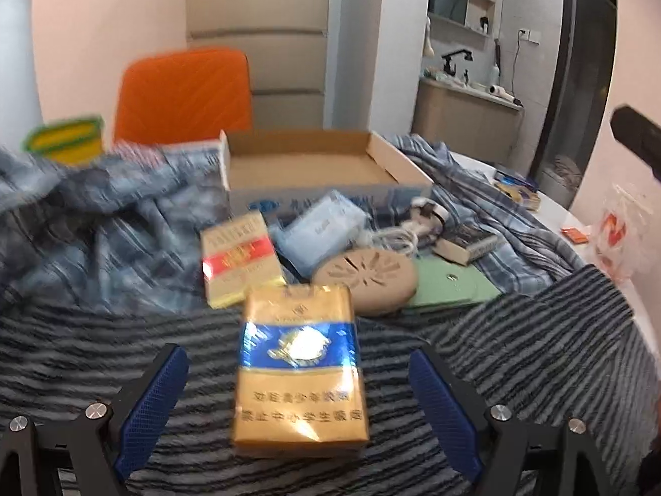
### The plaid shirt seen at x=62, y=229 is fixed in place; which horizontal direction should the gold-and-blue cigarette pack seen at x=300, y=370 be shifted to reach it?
left

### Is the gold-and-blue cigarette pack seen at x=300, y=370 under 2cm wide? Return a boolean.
false

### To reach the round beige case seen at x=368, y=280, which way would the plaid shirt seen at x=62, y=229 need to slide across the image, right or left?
right

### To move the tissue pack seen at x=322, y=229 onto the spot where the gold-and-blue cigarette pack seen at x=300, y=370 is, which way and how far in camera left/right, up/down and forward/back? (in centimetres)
left: 2.1cm, down: 6.8cm, back: 14.4cm

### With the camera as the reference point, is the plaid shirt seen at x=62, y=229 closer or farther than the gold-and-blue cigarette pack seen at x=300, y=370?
farther

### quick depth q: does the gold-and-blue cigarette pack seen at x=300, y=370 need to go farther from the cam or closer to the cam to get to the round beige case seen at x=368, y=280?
farther

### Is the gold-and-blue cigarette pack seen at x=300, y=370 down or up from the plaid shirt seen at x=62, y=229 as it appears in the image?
down

